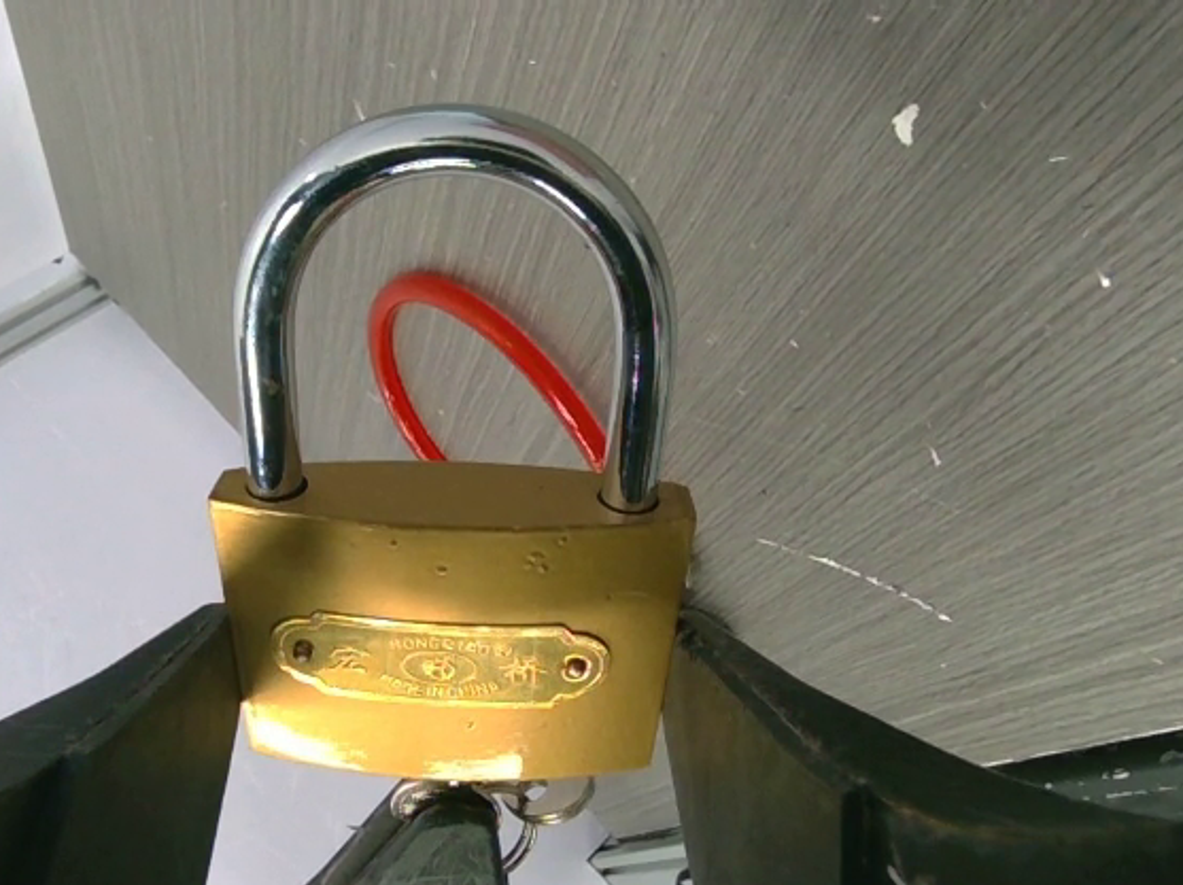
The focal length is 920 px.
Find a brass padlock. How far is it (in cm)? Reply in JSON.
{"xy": [449, 593], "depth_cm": 12.7}
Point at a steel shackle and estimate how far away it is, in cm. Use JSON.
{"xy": [430, 139], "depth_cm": 10.2}
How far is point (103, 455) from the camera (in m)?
0.864
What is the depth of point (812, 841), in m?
0.086
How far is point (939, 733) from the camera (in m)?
0.373
